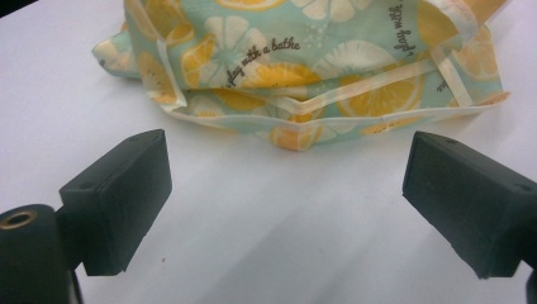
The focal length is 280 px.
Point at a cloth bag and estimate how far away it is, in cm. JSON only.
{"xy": [304, 72], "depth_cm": 13.3}
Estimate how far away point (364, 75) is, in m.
0.145
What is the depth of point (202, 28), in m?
0.142
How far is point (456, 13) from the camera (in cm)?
10.8
